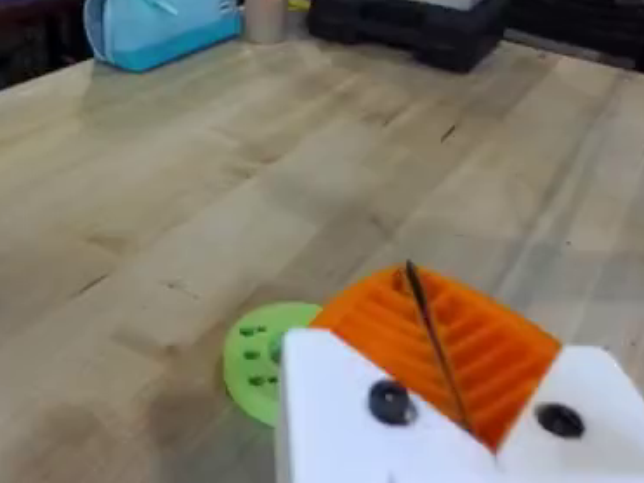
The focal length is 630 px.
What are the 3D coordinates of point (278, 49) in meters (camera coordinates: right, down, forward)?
(-0.060, -0.259, 0.855)

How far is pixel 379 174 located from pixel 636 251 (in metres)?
0.219

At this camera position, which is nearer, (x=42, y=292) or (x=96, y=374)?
(x=96, y=374)

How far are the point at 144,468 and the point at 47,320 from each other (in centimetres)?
13.4

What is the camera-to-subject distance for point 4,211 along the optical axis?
0.490 metres

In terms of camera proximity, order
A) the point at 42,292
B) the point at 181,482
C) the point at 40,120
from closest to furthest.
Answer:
the point at 181,482 → the point at 42,292 → the point at 40,120

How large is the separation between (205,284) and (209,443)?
0.439 feet

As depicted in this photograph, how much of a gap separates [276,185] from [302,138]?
97 mm

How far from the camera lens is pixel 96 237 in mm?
475

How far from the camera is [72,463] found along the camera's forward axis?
0.318 meters

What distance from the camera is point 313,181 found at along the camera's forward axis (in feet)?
1.891

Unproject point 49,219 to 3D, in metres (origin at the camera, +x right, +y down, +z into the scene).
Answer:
(-0.218, -0.018, 0.487)

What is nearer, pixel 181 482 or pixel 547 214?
pixel 181 482

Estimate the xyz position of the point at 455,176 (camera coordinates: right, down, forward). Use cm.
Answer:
(12.3, -6.1, 60.9)

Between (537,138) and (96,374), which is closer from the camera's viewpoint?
(96,374)

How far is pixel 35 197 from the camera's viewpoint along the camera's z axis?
1.675ft

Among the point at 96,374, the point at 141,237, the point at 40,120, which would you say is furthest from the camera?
the point at 40,120

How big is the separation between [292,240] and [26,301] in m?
0.201

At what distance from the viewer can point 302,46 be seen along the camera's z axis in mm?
869

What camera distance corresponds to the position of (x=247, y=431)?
348mm

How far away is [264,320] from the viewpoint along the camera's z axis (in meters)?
0.392

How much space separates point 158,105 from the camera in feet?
2.222

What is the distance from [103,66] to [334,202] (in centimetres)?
38.5
